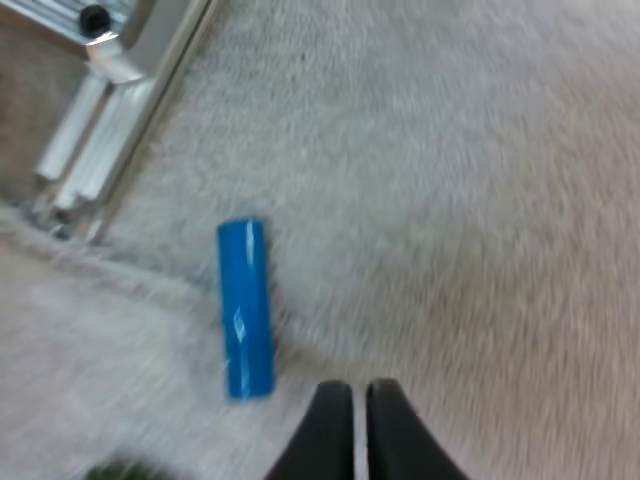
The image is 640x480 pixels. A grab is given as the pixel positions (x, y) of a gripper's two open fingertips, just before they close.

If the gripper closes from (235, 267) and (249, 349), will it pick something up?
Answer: No

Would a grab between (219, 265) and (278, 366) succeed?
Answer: No

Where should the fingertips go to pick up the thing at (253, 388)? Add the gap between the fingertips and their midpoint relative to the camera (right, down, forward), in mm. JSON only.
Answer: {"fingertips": [[195, 312], [299, 303]], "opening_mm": 40, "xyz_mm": [-31, 22, 237]}

